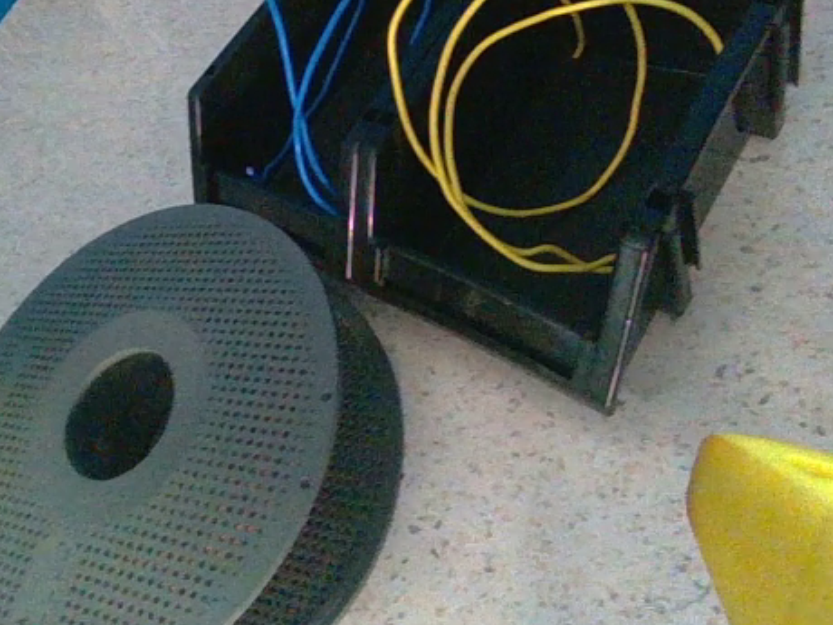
Still short of the black bin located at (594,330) after the jaws advance 2 inches straight ahead? Write 1 for yes and 0 for no.
1
How distant is the perforated spool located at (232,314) from the gripper fingertips, in inches?
I estimate 7.8 inches.
What's the lateral misalignment of the black bin relative to the jaws, in inches?
Just about 3.6 inches right.
